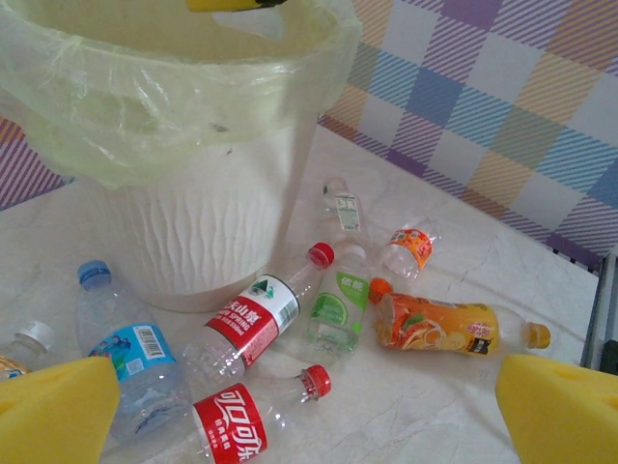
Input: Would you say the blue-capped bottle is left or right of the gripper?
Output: I'm going with left.
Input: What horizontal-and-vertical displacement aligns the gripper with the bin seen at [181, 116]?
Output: You'd go 81 mm to the left and 32 mm up.
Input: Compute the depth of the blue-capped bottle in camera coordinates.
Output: Roughly 325 mm from the viewpoint.
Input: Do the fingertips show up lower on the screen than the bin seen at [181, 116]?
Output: Yes.
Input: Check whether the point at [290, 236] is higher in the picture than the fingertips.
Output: Yes.
